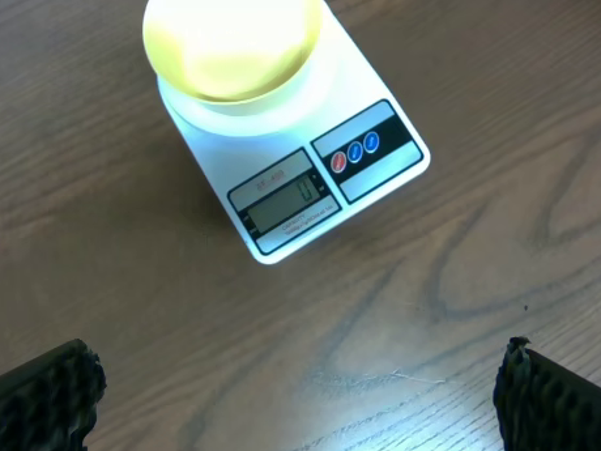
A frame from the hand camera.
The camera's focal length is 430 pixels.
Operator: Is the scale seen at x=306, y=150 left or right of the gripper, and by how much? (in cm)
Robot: About 0.3 centimeters to the right.
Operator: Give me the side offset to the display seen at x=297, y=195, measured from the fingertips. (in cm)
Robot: Probably 0.4 centimeters to the left.
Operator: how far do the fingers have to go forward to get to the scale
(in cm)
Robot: That'd be 23.7 centimeters.
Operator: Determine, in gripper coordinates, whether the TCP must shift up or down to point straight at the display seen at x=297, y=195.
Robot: Shift down.
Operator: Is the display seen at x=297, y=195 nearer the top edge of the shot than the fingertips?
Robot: Yes.
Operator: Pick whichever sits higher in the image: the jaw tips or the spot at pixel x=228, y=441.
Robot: The jaw tips are higher in the image.
